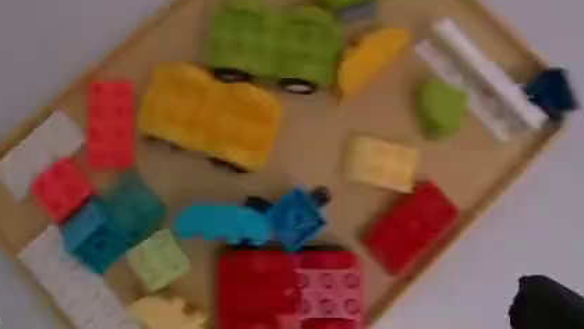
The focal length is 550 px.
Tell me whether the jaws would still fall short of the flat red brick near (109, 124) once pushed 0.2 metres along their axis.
Yes.
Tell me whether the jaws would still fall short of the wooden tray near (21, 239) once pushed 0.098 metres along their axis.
Yes.
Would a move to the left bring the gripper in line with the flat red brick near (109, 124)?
Yes.
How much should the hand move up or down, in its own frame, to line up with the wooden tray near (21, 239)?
Down: 17.4 centimetres.
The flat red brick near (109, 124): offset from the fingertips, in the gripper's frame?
Left: 10.1 centimetres / down: 10.8 centimetres / forward: 27.7 centimetres.
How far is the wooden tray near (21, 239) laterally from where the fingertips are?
Left: 15.9 centimetres.
